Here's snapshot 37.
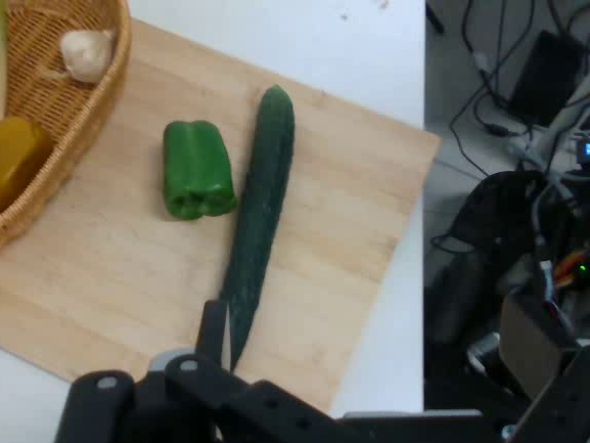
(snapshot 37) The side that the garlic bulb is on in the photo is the left.
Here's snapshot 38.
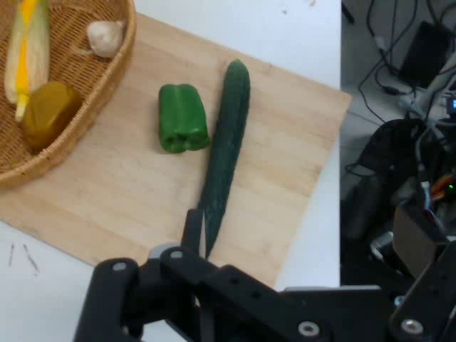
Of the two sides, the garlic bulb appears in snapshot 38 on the left.
